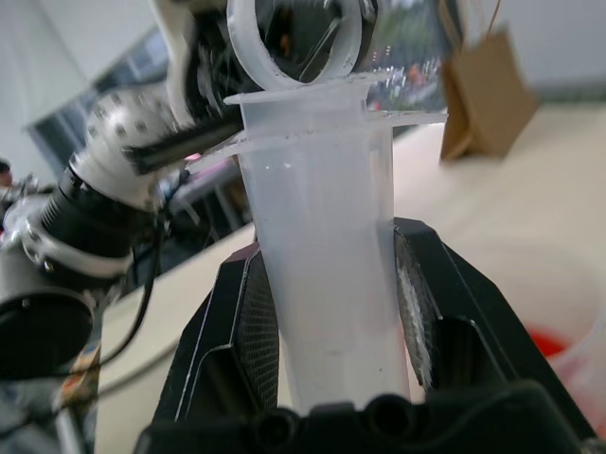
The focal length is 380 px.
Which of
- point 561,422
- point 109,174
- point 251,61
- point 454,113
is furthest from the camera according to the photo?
point 454,113

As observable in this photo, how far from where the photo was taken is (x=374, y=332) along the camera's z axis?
93 millimetres

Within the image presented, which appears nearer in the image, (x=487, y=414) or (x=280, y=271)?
(x=487, y=414)

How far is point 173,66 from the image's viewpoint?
15.1 cm

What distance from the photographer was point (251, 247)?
0.309ft

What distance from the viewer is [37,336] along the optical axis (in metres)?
0.232

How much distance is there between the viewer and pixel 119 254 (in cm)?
24.8

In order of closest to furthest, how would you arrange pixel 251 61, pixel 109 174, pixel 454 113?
pixel 251 61, pixel 109 174, pixel 454 113

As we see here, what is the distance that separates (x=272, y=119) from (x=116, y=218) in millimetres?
188

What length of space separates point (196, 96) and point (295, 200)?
0.299 feet

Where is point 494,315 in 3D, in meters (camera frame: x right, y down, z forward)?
(0.033, 0.015, 0.062)

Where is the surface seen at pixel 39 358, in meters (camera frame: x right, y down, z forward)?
(-0.167, 0.086, 0.238)

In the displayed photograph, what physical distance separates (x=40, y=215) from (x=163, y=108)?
107mm

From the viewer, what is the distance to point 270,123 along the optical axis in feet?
0.267

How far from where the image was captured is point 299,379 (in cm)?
9.8

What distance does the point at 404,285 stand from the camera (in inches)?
3.34

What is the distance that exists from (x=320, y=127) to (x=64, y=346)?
25.1cm

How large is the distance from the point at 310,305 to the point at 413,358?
26mm

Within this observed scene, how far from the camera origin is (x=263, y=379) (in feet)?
0.235

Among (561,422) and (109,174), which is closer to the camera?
(561,422)

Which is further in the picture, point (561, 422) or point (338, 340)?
point (338, 340)

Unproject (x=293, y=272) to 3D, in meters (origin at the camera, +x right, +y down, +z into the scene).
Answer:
(-0.001, 0.011, 0.089)
